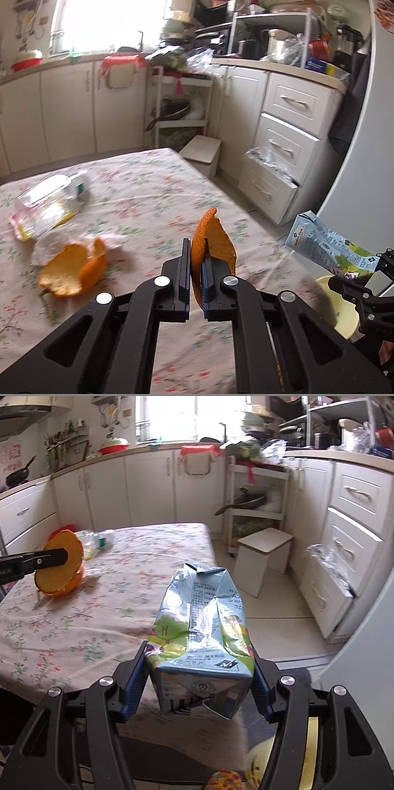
Looking through the camera, pixel column 316, row 125 is about 23.1 in away.
Looking through the camera, pixel column 145, row 155 is about 17.7 in away.
Looking through the camera, the cream tablecloth at pixel column 145, row 194 is about 13.1 in away.
Looking through the camera, pixel column 253, row 55 is about 36.9 in away.
Looking through the camera, pixel column 162, row 169 is about 16.2 in away.
Looking through the camera, pixel column 172, row 332 is about 6.1 in away.
Pixel column 174, row 68 is at a depth of 34.5 in.
The straight-line distance between pixel column 316, row 125 and the cream tablecloth at pixel column 145, row 194 is 26.8 in.
